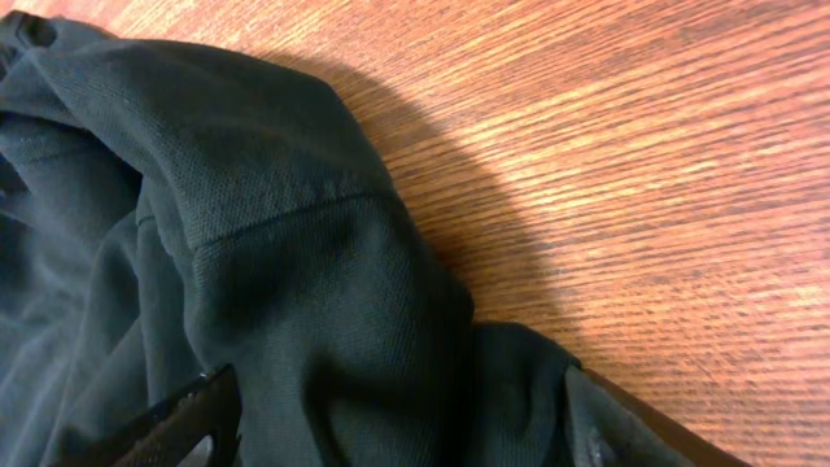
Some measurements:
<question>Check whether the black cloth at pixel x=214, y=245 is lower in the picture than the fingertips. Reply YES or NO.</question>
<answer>NO</answer>
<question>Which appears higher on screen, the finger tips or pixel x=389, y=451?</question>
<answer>the finger tips</answer>
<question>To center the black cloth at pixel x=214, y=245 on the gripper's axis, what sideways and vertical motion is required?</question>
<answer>left by 43 millimetres / up by 30 millimetres</answer>
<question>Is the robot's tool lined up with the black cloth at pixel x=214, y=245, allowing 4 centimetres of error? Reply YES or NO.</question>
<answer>NO</answer>
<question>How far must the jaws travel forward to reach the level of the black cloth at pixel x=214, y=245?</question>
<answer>10 millimetres</answer>
